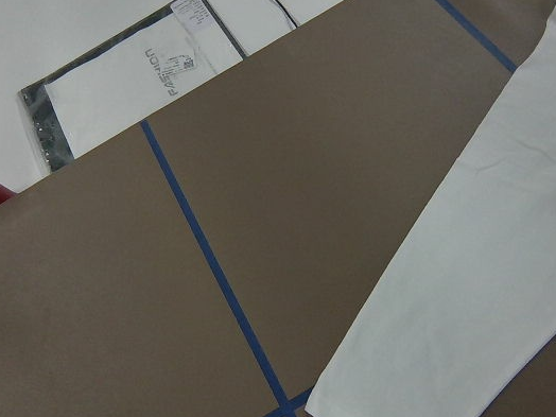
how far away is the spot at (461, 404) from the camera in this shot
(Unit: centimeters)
43.0 cm
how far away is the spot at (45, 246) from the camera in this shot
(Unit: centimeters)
60.1 cm
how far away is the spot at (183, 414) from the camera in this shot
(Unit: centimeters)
48.4 cm
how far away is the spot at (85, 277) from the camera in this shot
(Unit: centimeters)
57.1 cm
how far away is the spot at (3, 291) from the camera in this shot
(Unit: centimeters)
58.9 cm
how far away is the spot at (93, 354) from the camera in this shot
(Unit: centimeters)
53.1 cm
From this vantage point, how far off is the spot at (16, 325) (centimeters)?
56.7 cm
